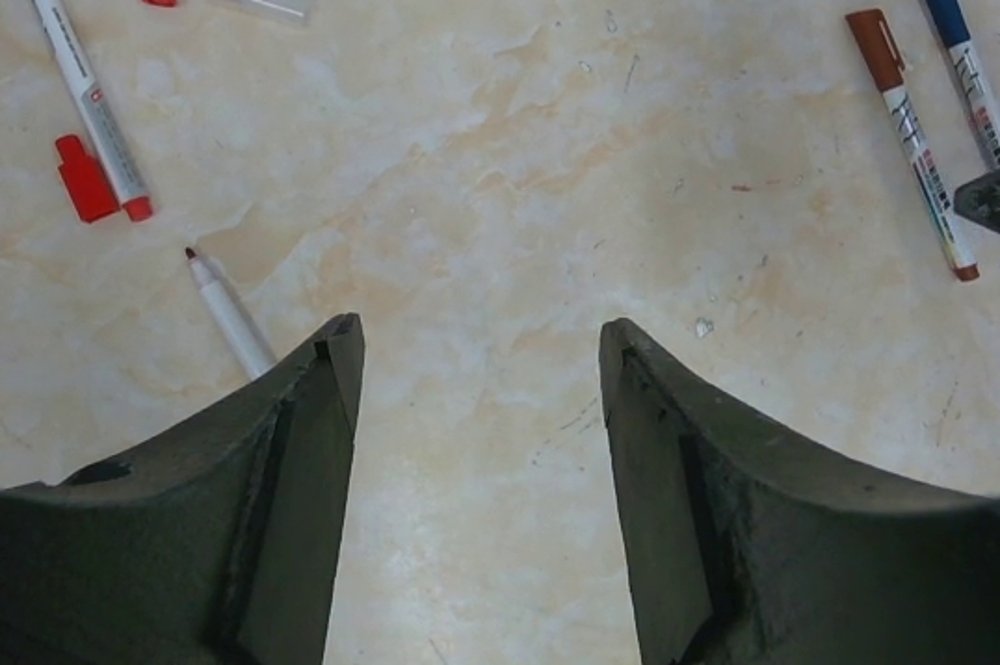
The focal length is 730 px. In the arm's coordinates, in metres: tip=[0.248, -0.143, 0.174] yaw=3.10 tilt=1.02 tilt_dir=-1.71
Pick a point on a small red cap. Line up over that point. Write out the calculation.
Small red cap: at (88, 188)
Going straight down, the gripper lands at: (430, 343)
Offset right in the image ≈ -0.135 m
Offset up in the image ≈ 0.058 m
Image right, in the arm's axes = (cos(yaw), sin(yaw)) = (cos(3.10), sin(3.10)) = (-0.999, 0.042)
Image up, in the arm's axes = (-sin(yaw), cos(yaw)) = (-0.042, -0.999)
Move = offset right * image right + offset up * image up = -0.135 * (-0.999, 0.042) + 0.058 * (-0.042, -0.999) = (0.132, -0.064) m
New position = tip + move = (0.248, -0.143) + (0.132, -0.064) = (0.380, -0.207) m
Length of the move = sqrt(0.132^2 + (-0.064)^2) = 0.147 m
Lined up to begin with (within 0.02 m)? 0.147 >= 0.02, so no
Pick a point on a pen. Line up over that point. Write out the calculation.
Pen: at (868, 25)
Going straight down, the gripper lands at: (430, 343)
Offset right in the image ≈ 0.209 m
Offset up in the image ≈ 0.151 m
Image right, in the arm's axes = (cos(yaw), sin(yaw)) = (cos(3.10), sin(3.10)) = (-0.999, 0.042)
Image up, in the arm's axes = (-sin(yaw), cos(yaw)) = (-0.042, -0.999)
Move = offset right * image right + offset up * image up = 0.209 * (-0.999, 0.042) + 0.151 * (-0.042, -0.999) = (-0.215, -0.142) m
New position = tip + move = (0.248, -0.143) + (-0.215, -0.142) = (0.033, -0.285) m
Length of the move = sqrt((-0.215)^2 + (-0.142)^2) = 0.258 m
Lined up to begin with (within 0.02 m)? 0.258 >= 0.02, so no
